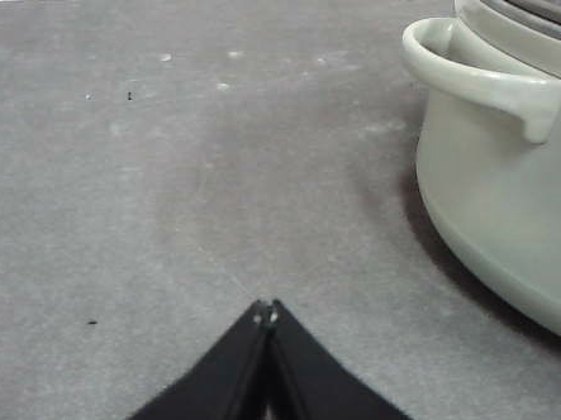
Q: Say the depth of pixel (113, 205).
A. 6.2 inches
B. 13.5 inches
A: B.
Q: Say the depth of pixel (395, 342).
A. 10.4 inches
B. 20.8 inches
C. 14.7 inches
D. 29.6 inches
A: A.
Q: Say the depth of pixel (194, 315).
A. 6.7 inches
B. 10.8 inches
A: B.
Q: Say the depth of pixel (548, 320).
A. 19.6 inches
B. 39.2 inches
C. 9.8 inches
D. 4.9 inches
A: C.
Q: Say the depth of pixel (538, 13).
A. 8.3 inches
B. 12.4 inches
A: A.
